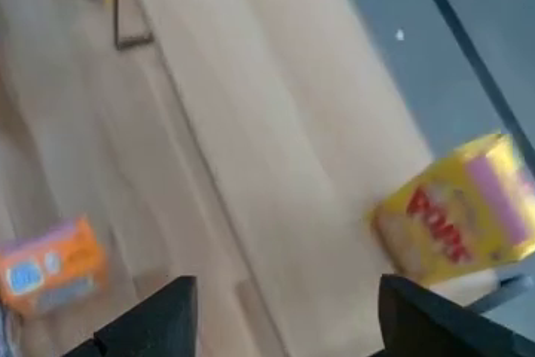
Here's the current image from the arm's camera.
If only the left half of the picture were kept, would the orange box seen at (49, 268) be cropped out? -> no
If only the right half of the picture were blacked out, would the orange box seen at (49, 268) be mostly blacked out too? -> no
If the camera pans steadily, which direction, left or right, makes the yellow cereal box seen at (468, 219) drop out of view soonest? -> left
